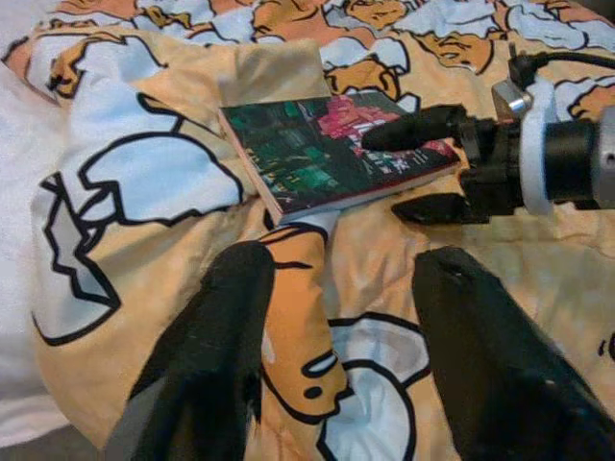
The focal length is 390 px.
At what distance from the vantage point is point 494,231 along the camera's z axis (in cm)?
32.8

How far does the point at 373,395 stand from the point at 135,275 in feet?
0.602

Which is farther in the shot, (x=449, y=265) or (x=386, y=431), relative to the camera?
(x=386, y=431)

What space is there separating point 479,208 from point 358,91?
0.255 meters

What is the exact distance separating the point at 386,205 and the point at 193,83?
208mm

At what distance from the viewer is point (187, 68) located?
36.2 centimetres

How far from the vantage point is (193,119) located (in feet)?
1.117

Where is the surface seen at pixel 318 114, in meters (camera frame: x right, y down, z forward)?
(0.007, -0.119, 0.394)

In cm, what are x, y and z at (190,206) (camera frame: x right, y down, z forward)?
(-8.7, -1.9, 28.1)

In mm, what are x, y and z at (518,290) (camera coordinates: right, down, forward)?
(161, 45, 304)

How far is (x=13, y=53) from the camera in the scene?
1.538 feet

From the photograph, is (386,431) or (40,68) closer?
(386,431)

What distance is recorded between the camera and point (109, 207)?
268 millimetres

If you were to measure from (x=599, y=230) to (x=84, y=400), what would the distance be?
0.423 metres

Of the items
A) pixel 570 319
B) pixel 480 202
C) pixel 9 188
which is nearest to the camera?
pixel 480 202

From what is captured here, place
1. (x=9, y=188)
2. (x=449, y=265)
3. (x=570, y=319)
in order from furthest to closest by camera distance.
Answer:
1. (x=9, y=188)
2. (x=570, y=319)
3. (x=449, y=265)

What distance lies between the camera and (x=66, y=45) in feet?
1.440

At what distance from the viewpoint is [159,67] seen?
433 millimetres

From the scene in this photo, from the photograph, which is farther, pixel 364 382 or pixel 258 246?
pixel 364 382

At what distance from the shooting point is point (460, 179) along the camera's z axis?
0.820ft

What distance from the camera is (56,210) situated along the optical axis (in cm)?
27.0

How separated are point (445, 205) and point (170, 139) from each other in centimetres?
22.1

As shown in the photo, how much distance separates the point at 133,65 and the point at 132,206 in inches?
8.61
